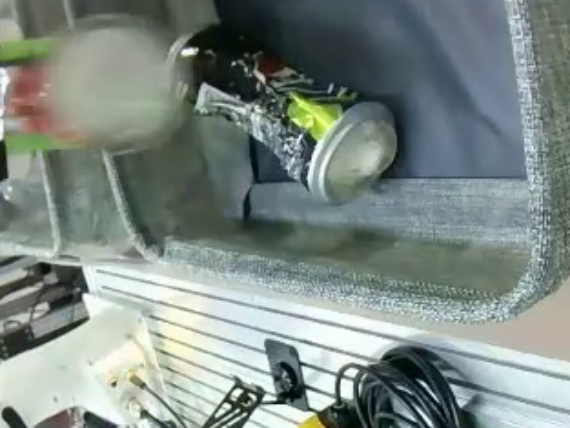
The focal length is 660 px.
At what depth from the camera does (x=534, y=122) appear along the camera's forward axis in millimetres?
188

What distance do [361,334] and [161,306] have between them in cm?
42.0

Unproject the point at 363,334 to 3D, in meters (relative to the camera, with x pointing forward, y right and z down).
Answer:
(0.627, 0.076, 0.115)

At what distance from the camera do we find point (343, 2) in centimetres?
32.6

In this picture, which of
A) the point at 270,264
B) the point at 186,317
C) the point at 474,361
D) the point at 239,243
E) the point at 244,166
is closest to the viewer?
the point at 270,264

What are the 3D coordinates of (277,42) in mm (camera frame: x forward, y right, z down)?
(372, -4, -99)

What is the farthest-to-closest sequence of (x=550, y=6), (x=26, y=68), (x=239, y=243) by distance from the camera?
(x=239, y=243)
(x=26, y=68)
(x=550, y=6)

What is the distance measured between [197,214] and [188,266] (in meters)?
0.07

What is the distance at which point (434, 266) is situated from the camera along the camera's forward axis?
0.28 metres

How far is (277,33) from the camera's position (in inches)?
14.53

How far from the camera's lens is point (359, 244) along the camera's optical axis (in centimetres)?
34.6

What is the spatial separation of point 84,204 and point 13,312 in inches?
86.36

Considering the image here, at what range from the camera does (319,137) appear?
301 mm

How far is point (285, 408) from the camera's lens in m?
0.78

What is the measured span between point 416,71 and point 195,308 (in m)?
0.63

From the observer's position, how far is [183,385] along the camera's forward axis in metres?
0.99

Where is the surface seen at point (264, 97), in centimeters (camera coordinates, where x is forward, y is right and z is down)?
(33.0, -1.0, -5.9)

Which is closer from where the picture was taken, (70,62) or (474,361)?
(70,62)

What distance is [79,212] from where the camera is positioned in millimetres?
450

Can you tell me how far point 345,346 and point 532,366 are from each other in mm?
223

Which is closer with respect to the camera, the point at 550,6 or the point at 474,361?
the point at 550,6

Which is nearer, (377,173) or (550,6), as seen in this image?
(550,6)

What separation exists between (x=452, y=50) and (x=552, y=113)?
10.3 cm
